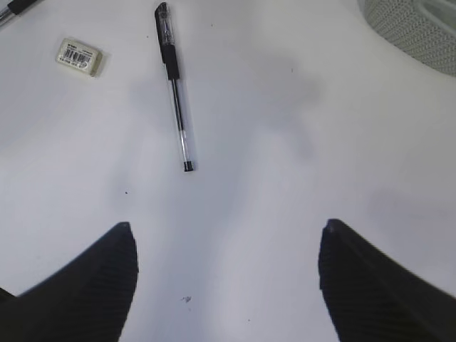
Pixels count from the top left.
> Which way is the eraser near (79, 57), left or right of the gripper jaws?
Left.
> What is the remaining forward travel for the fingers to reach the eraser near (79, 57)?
22.0 centimeters.
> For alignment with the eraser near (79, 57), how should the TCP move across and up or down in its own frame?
Left 12.4 centimeters, up 2.6 centimeters.
